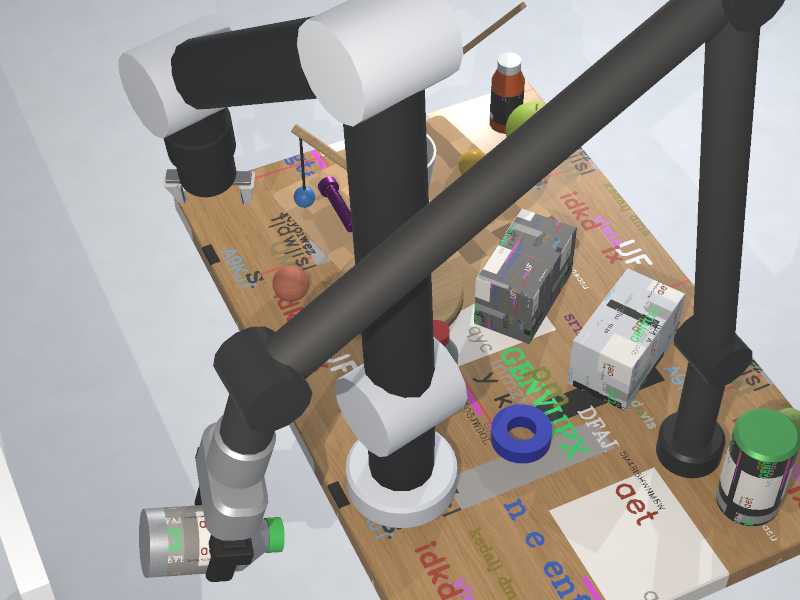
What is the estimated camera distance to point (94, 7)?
3.29 m

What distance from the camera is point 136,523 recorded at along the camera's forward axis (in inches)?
94.32

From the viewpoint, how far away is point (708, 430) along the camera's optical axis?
154.7 cm

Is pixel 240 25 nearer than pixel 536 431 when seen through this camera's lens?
No

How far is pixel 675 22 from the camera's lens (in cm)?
108.6

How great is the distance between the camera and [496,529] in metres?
1.54

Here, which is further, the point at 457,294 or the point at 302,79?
the point at 457,294

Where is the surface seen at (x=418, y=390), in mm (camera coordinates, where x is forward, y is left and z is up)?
(1420, -18, -86)

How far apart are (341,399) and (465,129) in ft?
1.97

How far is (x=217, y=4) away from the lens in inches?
129.74

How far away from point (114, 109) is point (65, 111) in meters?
0.10

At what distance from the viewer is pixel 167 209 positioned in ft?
9.42

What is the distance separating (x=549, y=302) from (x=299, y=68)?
60.8 cm

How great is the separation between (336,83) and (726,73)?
302 millimetres

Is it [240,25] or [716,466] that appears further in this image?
[240,25]

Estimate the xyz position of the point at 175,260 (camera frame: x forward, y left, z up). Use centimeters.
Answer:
(278.0, 41.9, 7.4)

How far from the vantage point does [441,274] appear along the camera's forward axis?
1763 millimetres
